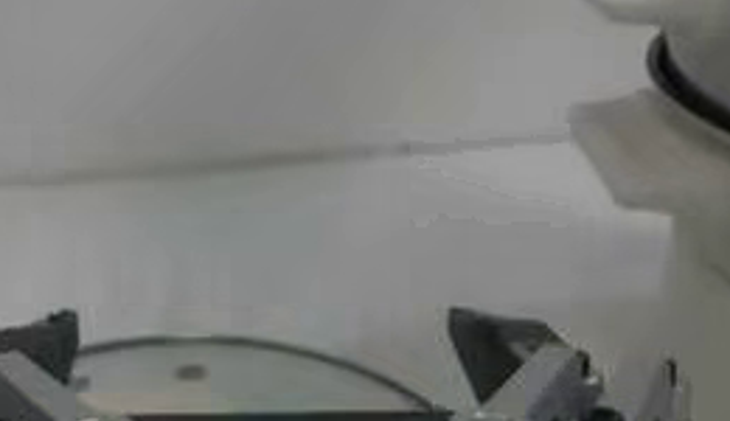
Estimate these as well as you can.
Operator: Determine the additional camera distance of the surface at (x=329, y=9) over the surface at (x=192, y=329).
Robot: ~15.6 centimeters
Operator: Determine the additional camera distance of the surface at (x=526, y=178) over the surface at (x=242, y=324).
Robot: ~15.6 centimeters
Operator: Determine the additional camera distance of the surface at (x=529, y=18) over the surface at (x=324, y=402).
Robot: ~24.3 centimeters
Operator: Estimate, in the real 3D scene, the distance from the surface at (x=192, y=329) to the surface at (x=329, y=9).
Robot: ~26.1 centimeters
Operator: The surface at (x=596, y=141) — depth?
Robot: ~33.3 centimeters
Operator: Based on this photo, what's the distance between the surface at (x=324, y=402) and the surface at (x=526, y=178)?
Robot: ~27.6 centimeters
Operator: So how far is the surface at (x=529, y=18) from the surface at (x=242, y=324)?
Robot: ~31.5 centimeters
